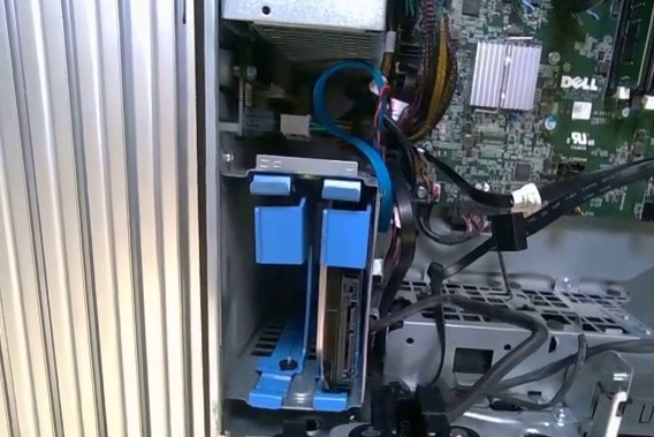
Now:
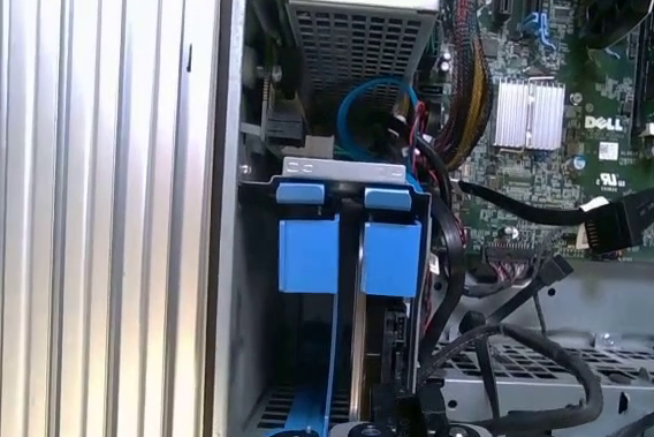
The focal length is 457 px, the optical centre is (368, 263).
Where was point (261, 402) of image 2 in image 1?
[255, 335]
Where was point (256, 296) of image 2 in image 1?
[244, 255]
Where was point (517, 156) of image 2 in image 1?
[492, 115]
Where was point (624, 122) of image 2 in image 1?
[600, 82]
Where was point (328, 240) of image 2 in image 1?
[294, 223]
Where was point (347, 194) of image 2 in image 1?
[312, 180]
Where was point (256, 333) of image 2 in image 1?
[246, 283]
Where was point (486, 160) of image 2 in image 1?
[462, 119]
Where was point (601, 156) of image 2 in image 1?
[574, 115]
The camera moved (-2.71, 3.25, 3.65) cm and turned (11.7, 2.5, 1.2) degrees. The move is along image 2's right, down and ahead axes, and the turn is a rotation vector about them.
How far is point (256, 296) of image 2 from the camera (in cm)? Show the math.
Same point in image 1: (244, 255)
Lens distortion: small
Corrected for the turn = (244, 255) rotated by (-11.7, -2.5, -1.2) degrees = (221, 353)
Shift in y = 353 − 296 = 57 px
Pixels from centre = 353 − 263 = 90 px
Depth = (focal length × move down − pixels from centre × move ahead) / shift = (457 × 3.25 − 90 × 3.65) / 57 = (1485.25 − 328.5) / 57 = 1156.75 / 57 = 20.3 cm
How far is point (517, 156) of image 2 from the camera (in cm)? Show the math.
Same point in image 1: (492, 115)
Lens distortion: small
Corrected for the turn = (492, 115) rotated by (-11.7, -2.5, -1.2) degrees = (464, 212)
Shift in y = 212 − 156 = 56 px
Pixels from centre = 212 − 263 = -51 px
Depth = (focal length × move down − pixels from centre × move ahead) / shift = (457 × 3.25 − (-51) × 3.65) / 56 = (1485.25 − (-186.15)) / 56 = 1671.4 / 56 = 29.8 cm
